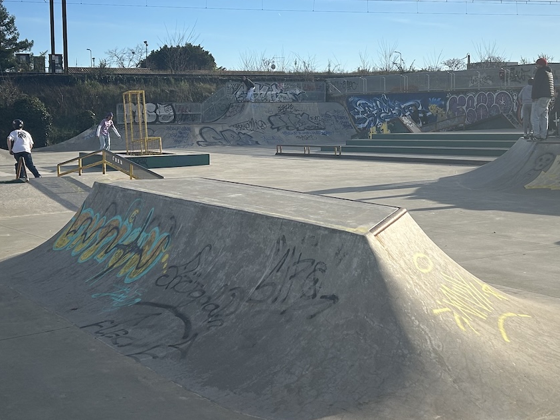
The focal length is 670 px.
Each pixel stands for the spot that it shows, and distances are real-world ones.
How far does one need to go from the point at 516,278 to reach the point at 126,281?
3.89m

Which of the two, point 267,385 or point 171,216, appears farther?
point 171,216

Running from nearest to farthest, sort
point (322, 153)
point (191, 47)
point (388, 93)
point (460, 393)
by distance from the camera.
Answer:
point (460, 393), point (322, 153), point (388, 93), point (191, 47)

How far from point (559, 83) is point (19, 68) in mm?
38790

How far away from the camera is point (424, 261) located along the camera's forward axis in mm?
5022

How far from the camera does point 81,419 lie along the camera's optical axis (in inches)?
155

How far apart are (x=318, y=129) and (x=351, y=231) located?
32932 millimetres

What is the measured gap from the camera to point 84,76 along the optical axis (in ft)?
132

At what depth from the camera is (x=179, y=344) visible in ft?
16.4

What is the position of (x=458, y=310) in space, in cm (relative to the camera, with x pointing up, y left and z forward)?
(-68, -121, 464)

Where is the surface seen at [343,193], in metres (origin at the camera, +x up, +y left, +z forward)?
(0.35, -1.32, 13.96)

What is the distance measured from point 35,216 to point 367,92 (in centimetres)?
2884

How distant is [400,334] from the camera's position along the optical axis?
4.18 m

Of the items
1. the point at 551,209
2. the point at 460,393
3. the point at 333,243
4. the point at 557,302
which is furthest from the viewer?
the point at 551,209

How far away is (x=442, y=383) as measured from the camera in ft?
13.1

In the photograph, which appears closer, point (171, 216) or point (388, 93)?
point (171, 216)

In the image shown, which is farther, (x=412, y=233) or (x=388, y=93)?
(x=388, y=93)

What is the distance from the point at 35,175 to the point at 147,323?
1166 cm

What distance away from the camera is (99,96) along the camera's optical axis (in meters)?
39.5

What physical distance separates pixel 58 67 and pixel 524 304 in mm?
39011

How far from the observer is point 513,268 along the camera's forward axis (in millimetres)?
7421

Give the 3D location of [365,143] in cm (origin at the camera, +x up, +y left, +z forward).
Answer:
(267, -337, 2644)

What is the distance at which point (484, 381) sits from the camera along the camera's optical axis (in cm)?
406
